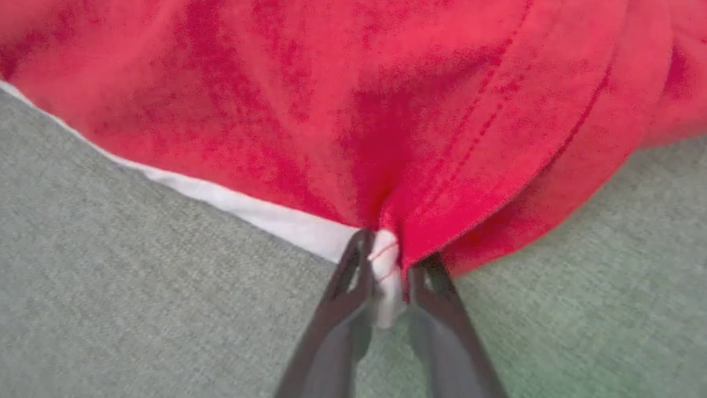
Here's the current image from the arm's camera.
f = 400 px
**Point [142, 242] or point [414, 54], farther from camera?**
point [142, 242]

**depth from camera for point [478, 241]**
3.8 inches

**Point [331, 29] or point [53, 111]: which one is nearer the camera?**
point [331, 29]

